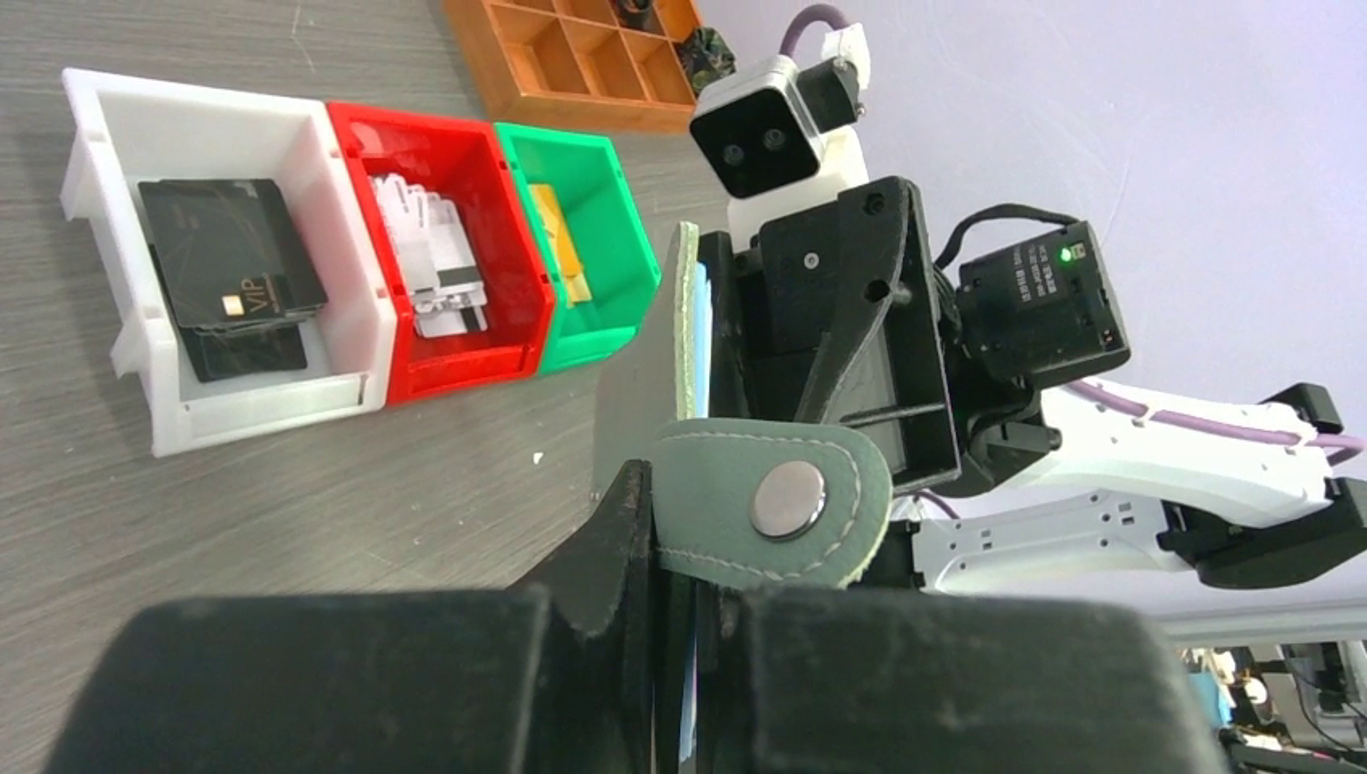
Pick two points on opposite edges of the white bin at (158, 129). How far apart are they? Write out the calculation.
Actual size ≈ 18.5 cm
Opposite edges: (173, 84), (282, 430)
Size in the image = √((282 − 173)² + (430 − 84)²) = 363 px
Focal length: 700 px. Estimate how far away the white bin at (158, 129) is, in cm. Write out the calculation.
Distance = focal length × actual size ÷ size in the image = 700 × 18.5 ÷ 363 = 35.7 cm
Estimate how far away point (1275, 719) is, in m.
1.140
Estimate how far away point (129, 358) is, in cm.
33.9
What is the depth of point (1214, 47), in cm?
65.3
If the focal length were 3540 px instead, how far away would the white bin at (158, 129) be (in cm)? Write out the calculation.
Distance = focal length × actual size ÷ size in the image = 3540 × 18.5 ÷ 363 = 180.4 cm
